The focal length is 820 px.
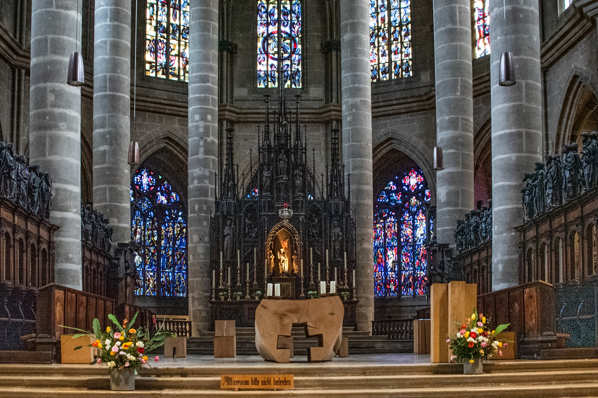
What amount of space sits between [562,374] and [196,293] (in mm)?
15511

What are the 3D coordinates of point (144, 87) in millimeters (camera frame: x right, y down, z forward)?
(-5977, -4330, 31797)

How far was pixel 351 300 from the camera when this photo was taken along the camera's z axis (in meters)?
22.5

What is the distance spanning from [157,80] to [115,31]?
10.3m

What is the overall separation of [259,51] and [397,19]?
19.3ft

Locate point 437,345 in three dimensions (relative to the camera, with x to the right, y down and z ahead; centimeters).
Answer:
(189, 200, 1115)

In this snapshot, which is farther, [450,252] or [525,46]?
[450,252]

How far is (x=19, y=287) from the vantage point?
1391 cm

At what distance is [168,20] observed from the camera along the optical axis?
33062 mm

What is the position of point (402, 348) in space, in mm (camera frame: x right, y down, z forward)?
(2301, 3315, 18156)

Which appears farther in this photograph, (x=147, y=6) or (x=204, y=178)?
(x=147, y=6)

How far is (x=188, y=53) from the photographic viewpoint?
3306 centimetres

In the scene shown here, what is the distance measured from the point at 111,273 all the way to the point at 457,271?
9124 mm

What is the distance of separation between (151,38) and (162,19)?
994 millimetres

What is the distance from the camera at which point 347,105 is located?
25.6m

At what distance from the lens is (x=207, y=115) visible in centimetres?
2538

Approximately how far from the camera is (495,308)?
13539 mm

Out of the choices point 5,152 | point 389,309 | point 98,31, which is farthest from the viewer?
point 389,309

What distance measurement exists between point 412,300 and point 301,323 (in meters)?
19.4

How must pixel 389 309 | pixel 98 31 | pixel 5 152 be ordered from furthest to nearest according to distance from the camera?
pixel 389 309, pixel 98 31, pixel 5 152

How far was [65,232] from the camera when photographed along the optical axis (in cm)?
1575

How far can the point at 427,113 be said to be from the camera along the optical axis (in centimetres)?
3203
